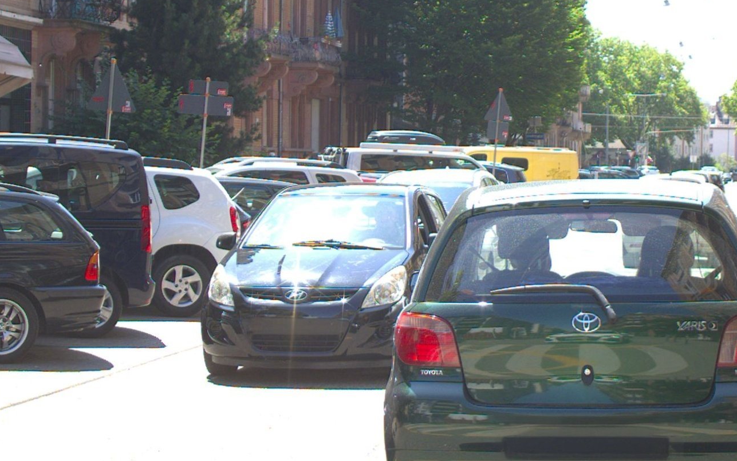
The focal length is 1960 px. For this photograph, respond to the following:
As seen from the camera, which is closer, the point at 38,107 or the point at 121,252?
the point at 121,252

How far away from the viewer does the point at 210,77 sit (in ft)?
143

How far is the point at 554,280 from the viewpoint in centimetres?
880

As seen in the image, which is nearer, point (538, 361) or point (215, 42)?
point (538, 361)

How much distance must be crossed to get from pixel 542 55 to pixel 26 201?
56052 millimetres

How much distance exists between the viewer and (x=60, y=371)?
15.6 metres

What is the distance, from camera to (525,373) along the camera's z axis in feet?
23.8

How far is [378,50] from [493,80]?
5022 mm

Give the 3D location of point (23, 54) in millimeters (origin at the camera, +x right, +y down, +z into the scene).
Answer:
(-6592, -3335, 37274)

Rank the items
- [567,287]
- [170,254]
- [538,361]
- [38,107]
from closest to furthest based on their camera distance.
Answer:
1. [538,361]
2. [567,287]
3. [170,254]
4. [38,107]

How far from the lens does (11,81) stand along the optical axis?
39616 mm

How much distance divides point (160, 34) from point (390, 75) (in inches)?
1000

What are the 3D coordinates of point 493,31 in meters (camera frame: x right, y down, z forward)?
(4.66, -7.37, 73.10)

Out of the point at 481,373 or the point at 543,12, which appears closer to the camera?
the point at 481,373

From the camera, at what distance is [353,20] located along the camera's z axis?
73088mm

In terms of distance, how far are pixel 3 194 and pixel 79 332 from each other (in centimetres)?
132

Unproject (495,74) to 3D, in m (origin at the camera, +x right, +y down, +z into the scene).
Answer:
(4.76, -5.80, 73.51)

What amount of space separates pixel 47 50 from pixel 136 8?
539 cm

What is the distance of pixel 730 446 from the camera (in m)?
7.23

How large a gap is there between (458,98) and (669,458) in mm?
66008

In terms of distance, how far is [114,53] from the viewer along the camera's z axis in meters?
45.0

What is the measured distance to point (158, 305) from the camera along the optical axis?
18.4 meters

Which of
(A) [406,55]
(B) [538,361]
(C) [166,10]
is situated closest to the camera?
(B) [538,361]
